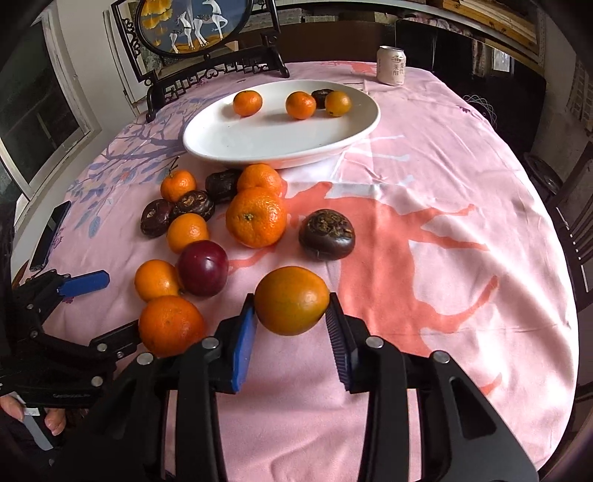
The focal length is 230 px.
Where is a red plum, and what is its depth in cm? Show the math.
Pixel: (202, 267)
Edges: (196, 240), (210, 297)
Span in the image = √((210 − 196)² + (297 − 240)²) = 59 px
Physical span ≈ 3.9 cm
Distance from the camera = focal length × physical span / span in the image = 230 × 3.9 / 59 = 15.2 cm
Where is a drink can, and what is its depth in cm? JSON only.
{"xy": [391, 66], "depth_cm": 33.9}
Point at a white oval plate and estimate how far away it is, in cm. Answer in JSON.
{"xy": [259, 141], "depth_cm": 26.1}
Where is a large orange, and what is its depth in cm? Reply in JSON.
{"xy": [171, 324], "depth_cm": 11.3}
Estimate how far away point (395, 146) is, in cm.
23.2
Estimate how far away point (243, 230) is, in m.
0.156
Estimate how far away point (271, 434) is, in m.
0.094
